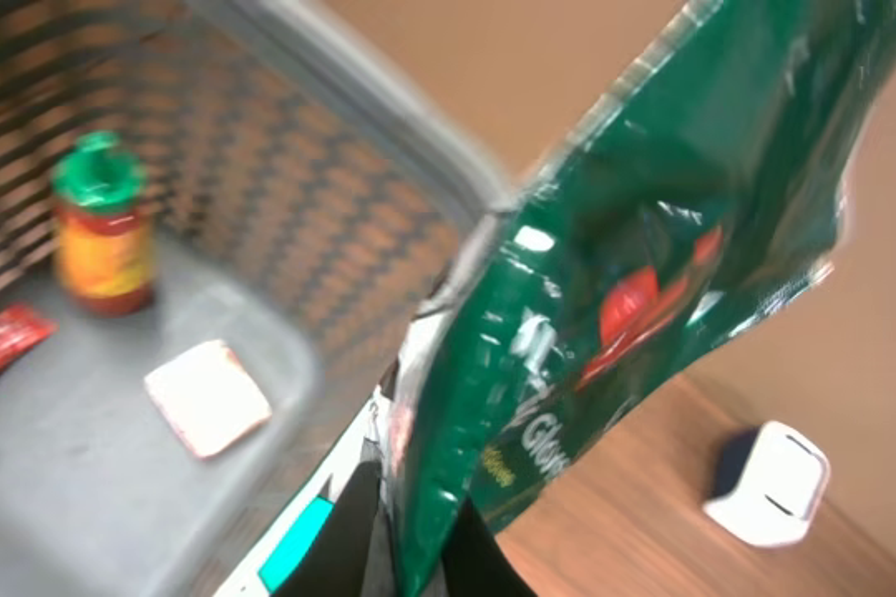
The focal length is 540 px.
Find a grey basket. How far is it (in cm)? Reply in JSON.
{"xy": [322, 193], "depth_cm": 34.4}
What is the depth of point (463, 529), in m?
0.068
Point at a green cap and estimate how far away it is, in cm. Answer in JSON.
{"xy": [100, 174], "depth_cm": 29.0}
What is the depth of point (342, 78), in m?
0.275
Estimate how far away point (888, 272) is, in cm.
50.2
